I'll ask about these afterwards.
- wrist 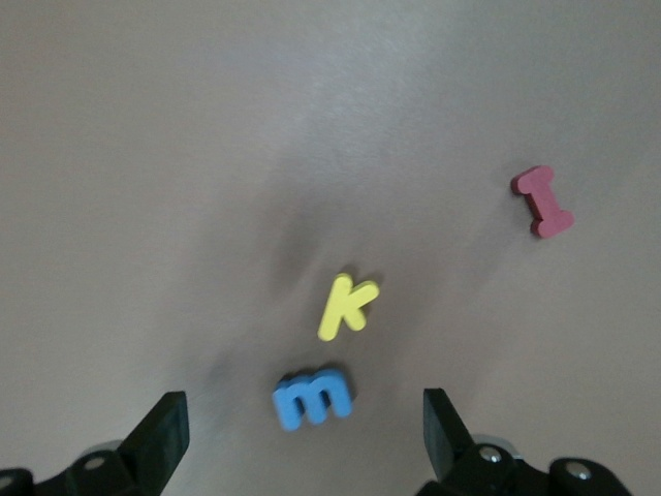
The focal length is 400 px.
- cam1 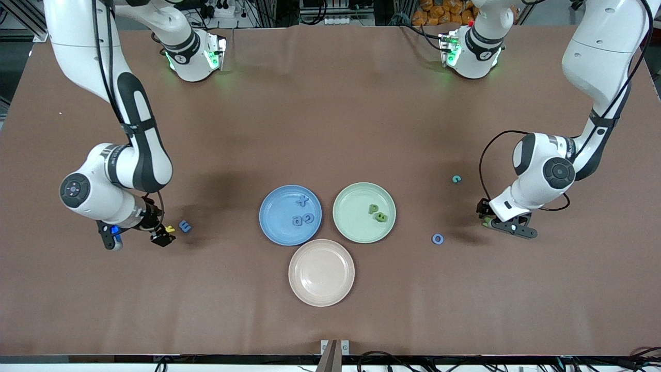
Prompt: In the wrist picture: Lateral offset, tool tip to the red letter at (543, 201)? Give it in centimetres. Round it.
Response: right by 11

